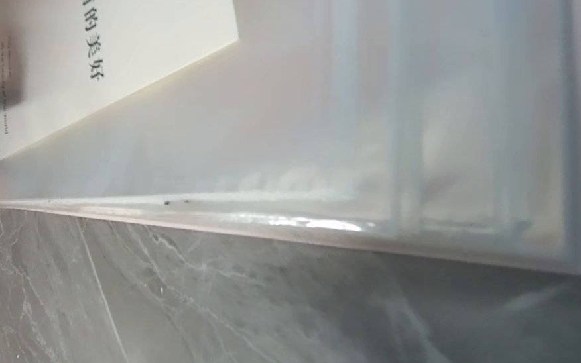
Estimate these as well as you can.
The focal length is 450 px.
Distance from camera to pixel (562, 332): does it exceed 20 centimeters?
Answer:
no
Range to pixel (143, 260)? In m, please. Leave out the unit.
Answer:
0.161
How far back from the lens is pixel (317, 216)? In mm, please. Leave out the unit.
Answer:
111
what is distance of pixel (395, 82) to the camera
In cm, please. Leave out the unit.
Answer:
10.6
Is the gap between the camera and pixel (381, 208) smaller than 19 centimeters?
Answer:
yes
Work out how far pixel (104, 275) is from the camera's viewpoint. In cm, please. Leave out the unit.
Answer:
17.3
